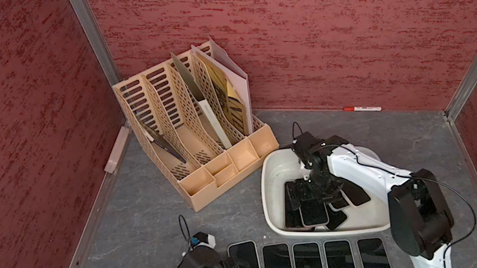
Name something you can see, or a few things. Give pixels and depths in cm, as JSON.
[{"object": "gold patterned folder", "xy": [234, 95], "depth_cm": 92.4}, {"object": "black notebook in organizer", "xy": [159, 139], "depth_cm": 112.5}, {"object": "beige desk file organizer", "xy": [184, 107], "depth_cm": 107.4}]
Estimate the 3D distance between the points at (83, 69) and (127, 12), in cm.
21.0
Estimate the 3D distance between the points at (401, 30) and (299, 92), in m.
0.39
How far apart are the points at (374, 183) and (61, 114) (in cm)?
79.7
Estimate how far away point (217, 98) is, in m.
1.05
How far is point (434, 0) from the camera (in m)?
0.94
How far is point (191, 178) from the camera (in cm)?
94.9
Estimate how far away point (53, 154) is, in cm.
84.7
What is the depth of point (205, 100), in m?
0.84
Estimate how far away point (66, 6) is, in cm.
90.5
